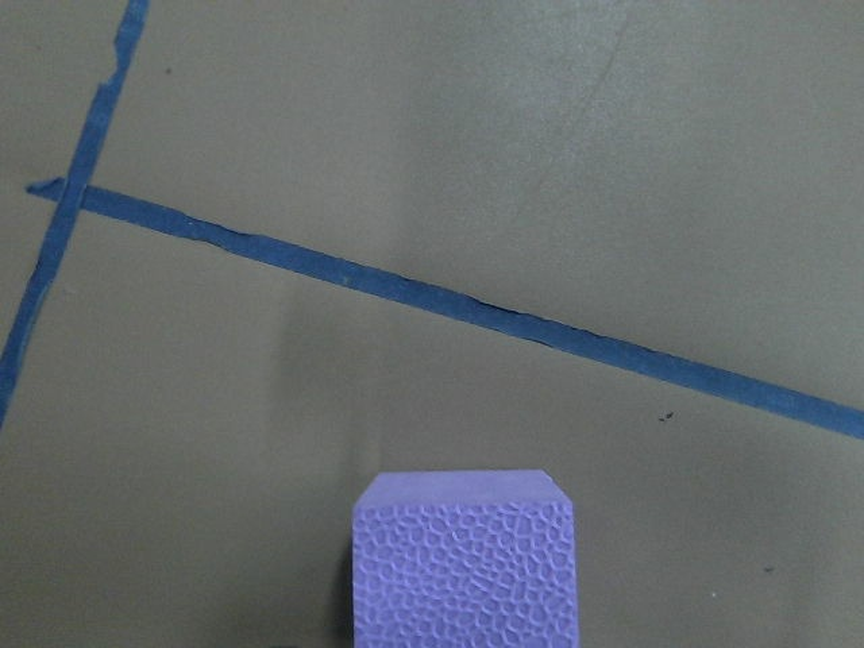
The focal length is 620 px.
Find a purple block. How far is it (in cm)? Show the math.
Pixel: (466, 552)
Edges: (354, 558), (574, 558)
Apparent size = 574 - 354 = 220 px
Actual size ≈ 5.9 cm
Distance from the camera = focal length × actual size / apparent size = 620 × 5.9 / 220 = 16.6 cm
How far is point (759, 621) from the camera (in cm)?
22.3
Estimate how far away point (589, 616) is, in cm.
22.5
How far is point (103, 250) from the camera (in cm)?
24.1
